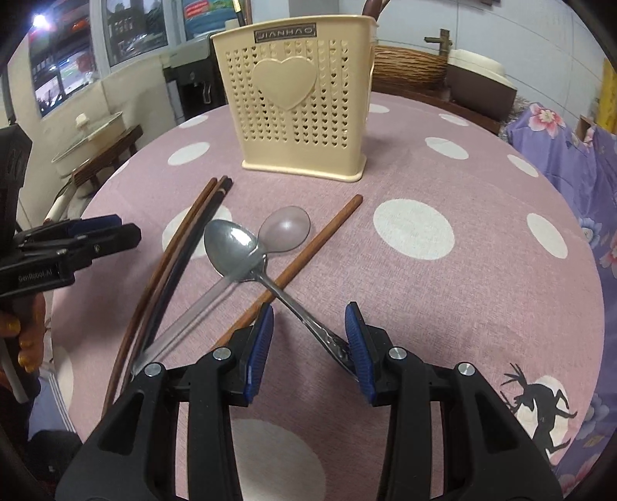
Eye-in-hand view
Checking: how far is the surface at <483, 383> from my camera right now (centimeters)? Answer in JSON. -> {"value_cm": 5.4}
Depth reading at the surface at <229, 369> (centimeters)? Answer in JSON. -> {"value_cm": 7.2}
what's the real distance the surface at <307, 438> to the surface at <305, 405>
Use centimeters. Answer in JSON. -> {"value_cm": 1.8}
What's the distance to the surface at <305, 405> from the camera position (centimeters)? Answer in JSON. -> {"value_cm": 10.1}
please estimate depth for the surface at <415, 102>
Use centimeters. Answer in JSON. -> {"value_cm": 45.6}
